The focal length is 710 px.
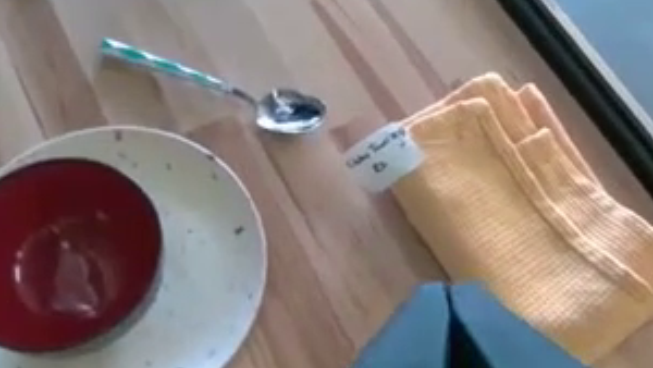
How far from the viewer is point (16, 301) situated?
0.420 m

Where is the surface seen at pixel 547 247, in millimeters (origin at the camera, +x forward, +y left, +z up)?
(455, -146, -42)

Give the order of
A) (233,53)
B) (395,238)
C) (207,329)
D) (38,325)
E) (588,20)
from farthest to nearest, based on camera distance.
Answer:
(588,20) → (233,53) → (395,238) → (207,329) → (38,325)

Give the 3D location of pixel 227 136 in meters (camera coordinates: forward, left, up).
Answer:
(0.519, 0.070, 0.034)

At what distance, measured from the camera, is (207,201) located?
0.491 meters

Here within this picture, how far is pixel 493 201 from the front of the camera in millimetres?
464

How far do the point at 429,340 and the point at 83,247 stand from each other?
397 millimetres

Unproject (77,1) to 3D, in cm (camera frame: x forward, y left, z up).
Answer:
(57.1, 19.3, 14.2)

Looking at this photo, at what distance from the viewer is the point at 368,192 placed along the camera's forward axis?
50.1 centimetres

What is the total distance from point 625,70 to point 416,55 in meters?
1.244

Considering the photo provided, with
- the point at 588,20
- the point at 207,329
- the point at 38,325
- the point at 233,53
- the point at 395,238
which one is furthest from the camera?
the point at 588,20

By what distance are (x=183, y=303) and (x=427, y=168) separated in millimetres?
179

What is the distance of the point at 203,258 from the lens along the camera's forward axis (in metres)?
0.474

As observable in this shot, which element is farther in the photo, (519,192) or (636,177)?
(636,177)

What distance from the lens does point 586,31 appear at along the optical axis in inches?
65.38

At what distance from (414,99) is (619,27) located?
4.412 feet

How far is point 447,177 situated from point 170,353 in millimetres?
206

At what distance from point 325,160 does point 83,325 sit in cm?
19.5

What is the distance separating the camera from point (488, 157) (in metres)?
0.477

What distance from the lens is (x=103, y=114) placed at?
0.524m

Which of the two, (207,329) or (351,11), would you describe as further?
(351,11)

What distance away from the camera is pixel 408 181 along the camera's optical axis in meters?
0.465
